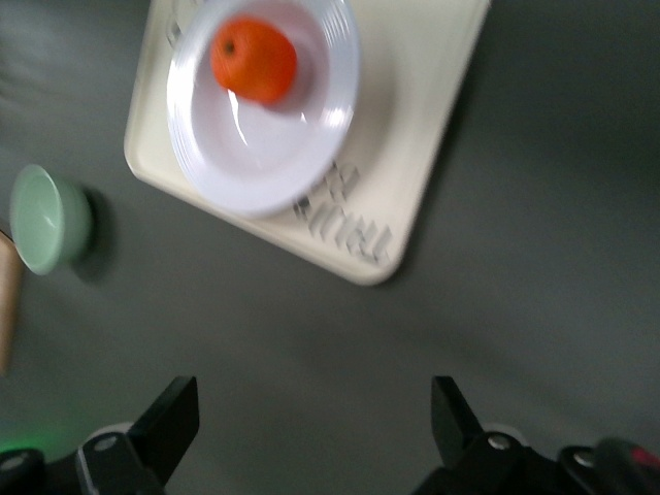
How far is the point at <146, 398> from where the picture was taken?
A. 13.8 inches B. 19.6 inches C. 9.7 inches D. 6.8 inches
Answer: B.
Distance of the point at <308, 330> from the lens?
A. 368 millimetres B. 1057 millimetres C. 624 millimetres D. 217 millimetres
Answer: A.
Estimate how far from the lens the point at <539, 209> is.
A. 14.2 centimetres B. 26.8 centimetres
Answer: B.
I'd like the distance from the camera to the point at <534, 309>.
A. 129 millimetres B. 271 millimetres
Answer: B.
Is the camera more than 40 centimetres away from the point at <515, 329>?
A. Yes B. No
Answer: B.
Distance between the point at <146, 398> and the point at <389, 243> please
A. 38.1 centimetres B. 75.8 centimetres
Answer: A.
